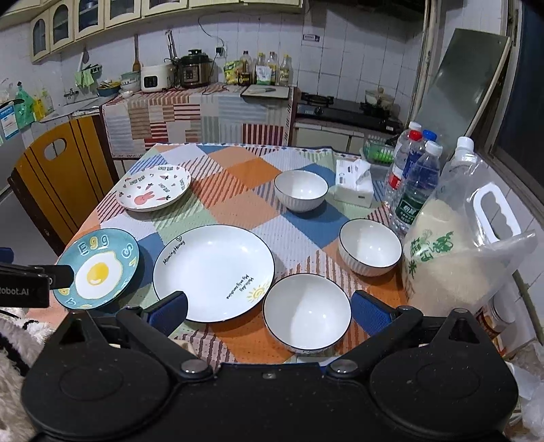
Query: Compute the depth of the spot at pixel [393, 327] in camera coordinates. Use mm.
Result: 74 mm
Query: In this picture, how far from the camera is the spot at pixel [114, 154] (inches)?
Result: 63.2 in
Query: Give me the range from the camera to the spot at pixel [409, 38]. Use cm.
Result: 115.7 cm
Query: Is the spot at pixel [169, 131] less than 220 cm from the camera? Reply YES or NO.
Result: YES
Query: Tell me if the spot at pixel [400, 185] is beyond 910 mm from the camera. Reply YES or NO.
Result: NO
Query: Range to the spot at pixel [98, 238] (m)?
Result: 0.446 m
